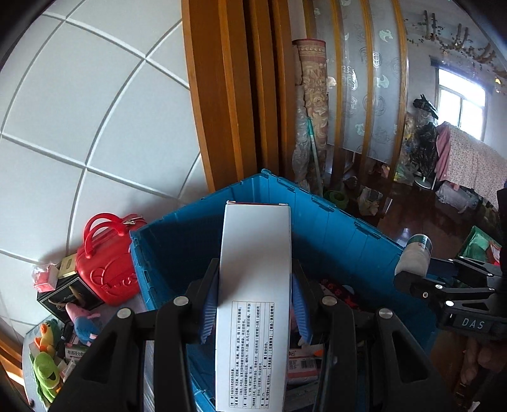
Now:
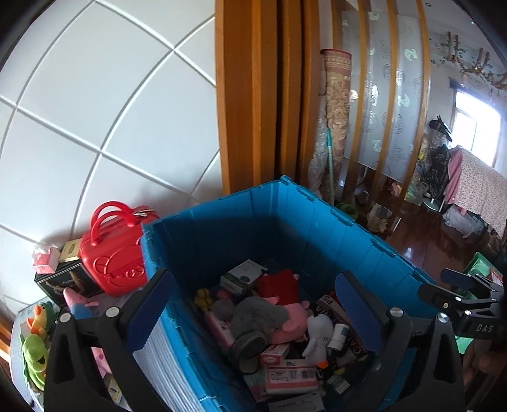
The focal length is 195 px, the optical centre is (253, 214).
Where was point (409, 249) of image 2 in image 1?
[406, 229]
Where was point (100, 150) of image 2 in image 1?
[85, 165]
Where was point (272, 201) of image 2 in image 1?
[254, 195]
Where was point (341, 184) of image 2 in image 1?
[329, 171]
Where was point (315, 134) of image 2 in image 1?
[295, 125]
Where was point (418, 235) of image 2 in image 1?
[412, 214]
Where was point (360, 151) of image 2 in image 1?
[344, 137]
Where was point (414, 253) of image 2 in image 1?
[411, 233]
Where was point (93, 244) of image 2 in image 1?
[88, 257]
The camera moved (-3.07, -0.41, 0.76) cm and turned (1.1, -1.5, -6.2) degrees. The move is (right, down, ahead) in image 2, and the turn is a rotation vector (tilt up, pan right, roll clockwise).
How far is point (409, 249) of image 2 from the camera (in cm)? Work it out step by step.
In image 1: (406, 229)
Lens distortion: too large to triangulate
Depth by eye ≈ 167.6 cm
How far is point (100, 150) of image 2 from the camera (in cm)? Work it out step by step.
In image 1: (85, 165)
Lens distortion: too large to triangulate
Depth by eye ≈ 46.7 cm
